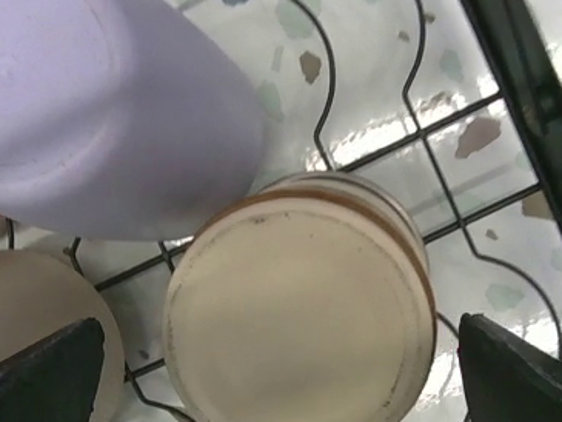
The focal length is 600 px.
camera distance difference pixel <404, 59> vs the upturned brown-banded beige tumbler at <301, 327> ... 10 centimetres
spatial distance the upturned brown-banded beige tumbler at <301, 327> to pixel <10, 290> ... 11 centimetres
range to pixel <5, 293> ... 20 centimetres
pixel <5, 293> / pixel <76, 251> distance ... 6 centimetres
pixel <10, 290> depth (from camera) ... 20 centimetres
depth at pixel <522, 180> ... 23 centimetres
